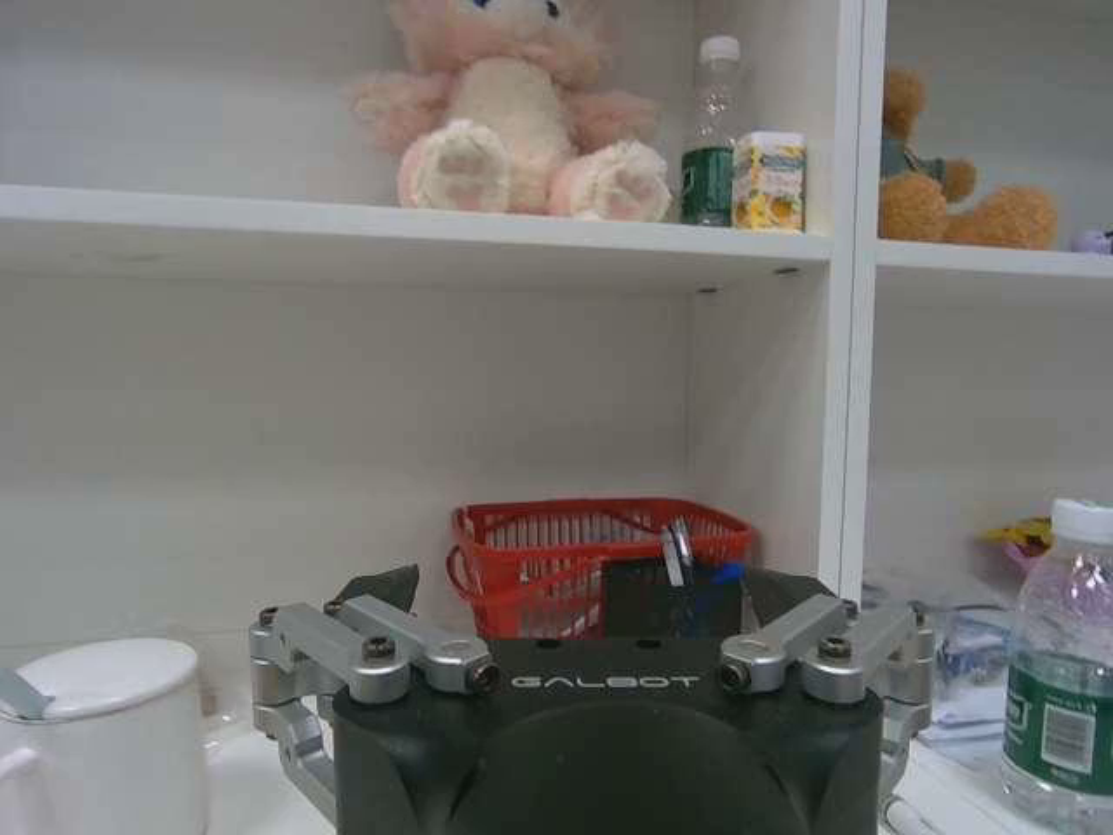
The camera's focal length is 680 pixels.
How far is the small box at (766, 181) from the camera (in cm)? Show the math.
Actual size ≈ 5.1 cm
Edges: (734, 181), (803, 182)
Size in pixels = √((803 − 734)² + (182 − 181)²) = 69 px
Depth = focal length × actual size ÷ size in pixels = 680 × 5.1 ÷ 69 = 50.3 cm
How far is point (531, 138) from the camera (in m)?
0.522
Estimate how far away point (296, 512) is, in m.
0.642
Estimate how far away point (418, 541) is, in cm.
66.9
